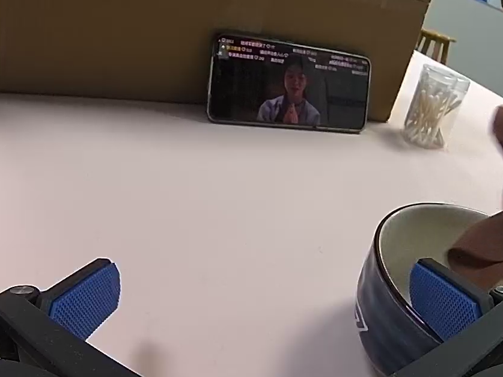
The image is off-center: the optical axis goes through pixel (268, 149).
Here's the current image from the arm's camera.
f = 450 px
If the camera's axes are x right, y down, z forward, what are the coordinates of the phone relative to the camera, in metres?
[-0.004, -0.058, 0.357]
